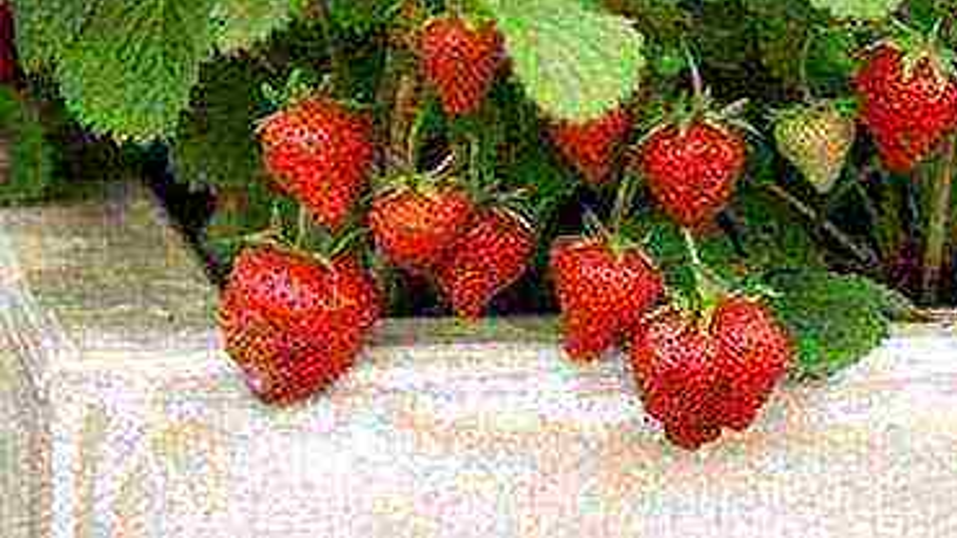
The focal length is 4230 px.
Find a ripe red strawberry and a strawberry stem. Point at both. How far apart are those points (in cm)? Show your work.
Ripe red strawberry: at (296, 319), depth ≈ 104.0 cm
Strawberry stem: at (937, 223), depth ≈ 114.7 cm
Gap across the image ≈ 16.3 cm
Depth gap = 114.7 - 104.0 = 10.7 cm
Distance = sqrt(gap across the image^2 + depth gap^2) = sqrt(16.3^2 + 10.7^2) = 19.5 cm
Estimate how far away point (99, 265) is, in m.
1.156
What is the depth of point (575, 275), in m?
1.051
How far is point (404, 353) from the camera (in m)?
1.074
